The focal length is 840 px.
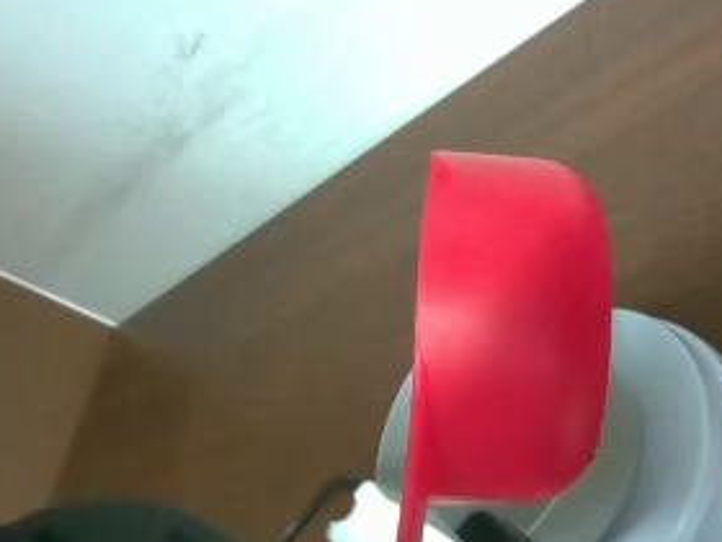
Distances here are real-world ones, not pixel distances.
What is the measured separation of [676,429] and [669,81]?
0.802 ft

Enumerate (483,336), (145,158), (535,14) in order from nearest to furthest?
(483,336)
(535,14)
(145,158)

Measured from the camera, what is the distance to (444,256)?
0.111m

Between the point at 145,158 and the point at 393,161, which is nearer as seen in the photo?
the point at 393,161

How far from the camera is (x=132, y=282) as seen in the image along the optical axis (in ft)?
3.418

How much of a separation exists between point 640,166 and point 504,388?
0.388m

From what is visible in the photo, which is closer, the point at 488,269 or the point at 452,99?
the point at 488,269

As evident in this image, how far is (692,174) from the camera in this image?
426mm

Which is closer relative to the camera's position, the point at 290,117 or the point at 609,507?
the point at 609,507

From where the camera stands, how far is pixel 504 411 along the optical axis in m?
0.107

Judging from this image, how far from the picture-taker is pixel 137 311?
42.99 inches

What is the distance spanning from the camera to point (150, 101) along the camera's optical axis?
0.785 m

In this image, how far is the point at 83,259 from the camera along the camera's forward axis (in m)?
1.020

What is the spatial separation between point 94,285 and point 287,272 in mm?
391

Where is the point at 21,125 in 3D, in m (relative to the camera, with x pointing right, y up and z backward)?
(-0.328, 0.141, -0.847)

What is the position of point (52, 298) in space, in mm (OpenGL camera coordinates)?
(-395, -36, -1110)

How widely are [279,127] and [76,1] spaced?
19.3 cm

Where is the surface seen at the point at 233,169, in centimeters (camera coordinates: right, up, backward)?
(-12.2, 9.8, -83.3)

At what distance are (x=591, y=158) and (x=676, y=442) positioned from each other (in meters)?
0.233

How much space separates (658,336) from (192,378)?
58.3cm

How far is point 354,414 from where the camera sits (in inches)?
22.57

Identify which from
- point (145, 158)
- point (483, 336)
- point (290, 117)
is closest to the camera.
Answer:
point (483, 336)

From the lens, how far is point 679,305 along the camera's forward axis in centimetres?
38.9
